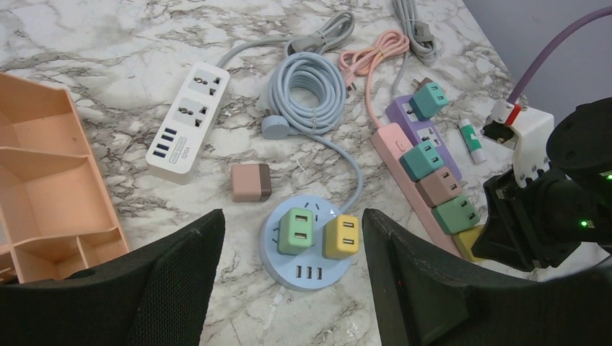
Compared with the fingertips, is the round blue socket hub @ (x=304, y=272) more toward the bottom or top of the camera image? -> bottom
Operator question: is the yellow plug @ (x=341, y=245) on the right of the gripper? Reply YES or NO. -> YES
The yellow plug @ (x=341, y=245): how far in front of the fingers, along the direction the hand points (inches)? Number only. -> 2.7
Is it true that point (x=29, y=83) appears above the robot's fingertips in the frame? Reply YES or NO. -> YES
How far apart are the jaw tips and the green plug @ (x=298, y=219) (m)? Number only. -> 0.167
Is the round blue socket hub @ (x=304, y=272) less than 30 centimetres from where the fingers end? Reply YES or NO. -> YES
